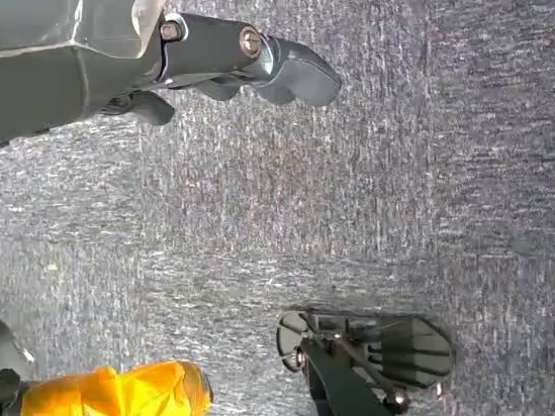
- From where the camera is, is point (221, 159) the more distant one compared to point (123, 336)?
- No.
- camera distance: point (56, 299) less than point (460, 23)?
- No.
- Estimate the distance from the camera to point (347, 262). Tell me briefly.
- The image puts point (347, 262) at a depth of 22.9 inches.
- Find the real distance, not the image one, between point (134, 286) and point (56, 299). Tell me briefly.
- Point (134, 286) and point (56, 299) sit about 8.6 inches from each other.
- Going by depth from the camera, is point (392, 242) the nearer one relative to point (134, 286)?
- Yes.
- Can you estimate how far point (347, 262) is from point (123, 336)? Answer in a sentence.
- The segment joining point (123, 336) and point (347, 262) has a length of 17.1 inches.
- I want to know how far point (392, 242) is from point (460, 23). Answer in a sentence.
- The segment joining point (392, 242) and point (460, 23) has a length of 10.4 inches.
